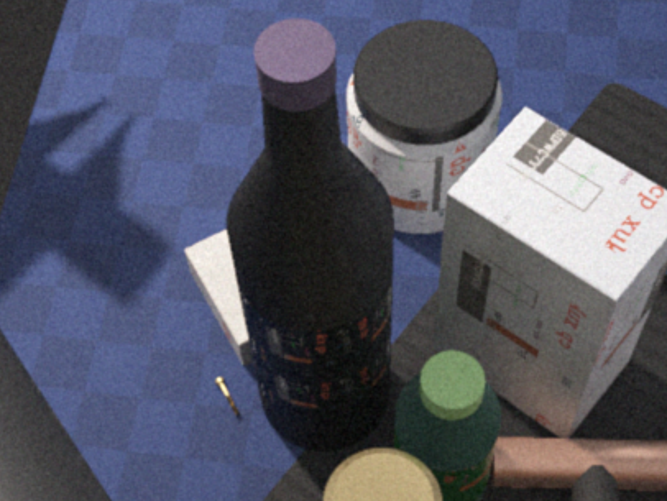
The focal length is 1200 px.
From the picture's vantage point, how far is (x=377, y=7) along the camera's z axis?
2.808 ft

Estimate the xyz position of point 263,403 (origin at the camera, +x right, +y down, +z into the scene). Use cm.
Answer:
(-3.9, 8.6, 67.3)

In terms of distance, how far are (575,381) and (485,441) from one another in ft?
0.225

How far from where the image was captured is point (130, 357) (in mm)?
718

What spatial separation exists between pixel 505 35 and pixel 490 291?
285mm

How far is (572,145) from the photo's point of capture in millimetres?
583

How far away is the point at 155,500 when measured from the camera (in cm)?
67.1

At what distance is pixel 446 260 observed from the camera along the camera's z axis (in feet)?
2.038

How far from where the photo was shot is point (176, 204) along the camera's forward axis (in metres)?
0.775

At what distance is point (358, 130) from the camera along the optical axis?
0.695m

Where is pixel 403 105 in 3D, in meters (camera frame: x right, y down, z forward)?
(0.039, -0.081, 0.676)

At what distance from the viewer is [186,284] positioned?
0.743m
